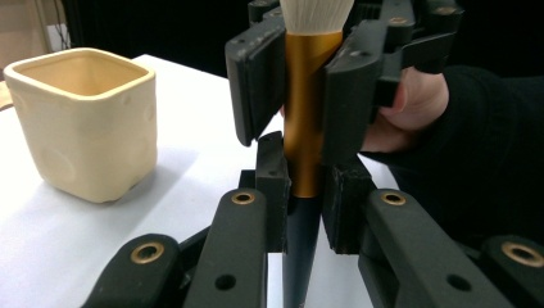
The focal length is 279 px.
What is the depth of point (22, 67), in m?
0.21
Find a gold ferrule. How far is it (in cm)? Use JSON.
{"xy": [303, 129], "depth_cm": 8.3}
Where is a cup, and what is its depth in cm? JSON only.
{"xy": [82, 121], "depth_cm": 20.0}
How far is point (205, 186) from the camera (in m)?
0.30
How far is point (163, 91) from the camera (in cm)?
44.9
